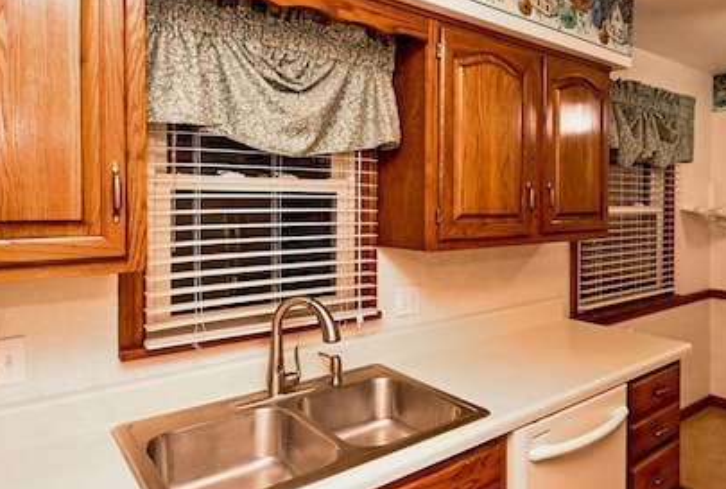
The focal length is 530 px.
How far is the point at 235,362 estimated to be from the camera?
1.66 m

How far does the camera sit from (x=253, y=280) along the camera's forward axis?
5.85 feet

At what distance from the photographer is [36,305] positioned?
141 cm

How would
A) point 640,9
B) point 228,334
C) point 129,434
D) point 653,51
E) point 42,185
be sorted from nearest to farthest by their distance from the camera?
point 42,185 → point 129,434 → point 228,334 → point 640,9 → point 653,51

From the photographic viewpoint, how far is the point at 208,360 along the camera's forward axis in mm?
1639

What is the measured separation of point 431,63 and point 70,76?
3.32ft

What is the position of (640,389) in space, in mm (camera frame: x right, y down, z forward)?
(1019, 532, 1860)

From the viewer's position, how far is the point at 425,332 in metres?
2.05

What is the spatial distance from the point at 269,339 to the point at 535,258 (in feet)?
4.50

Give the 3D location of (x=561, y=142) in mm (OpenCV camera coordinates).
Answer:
(790, -404, 2026)

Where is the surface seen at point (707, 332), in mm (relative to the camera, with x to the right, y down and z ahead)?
(2451, 626, 3556)

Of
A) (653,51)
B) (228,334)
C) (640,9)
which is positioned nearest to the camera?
(228,334)

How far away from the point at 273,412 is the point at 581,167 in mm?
1502

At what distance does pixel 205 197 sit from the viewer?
165 centimetres

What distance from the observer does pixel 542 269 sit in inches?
99.0

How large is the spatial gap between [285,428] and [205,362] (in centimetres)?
31

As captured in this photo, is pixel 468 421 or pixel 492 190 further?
pixel 492 190

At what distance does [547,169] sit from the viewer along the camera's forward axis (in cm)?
199

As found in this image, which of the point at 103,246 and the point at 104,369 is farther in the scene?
the point at 104,369

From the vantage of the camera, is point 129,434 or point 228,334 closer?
point 129,434

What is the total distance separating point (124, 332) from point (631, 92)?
8.99 ft

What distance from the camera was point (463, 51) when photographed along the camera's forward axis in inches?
68.8

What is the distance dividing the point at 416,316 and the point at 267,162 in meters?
0.81
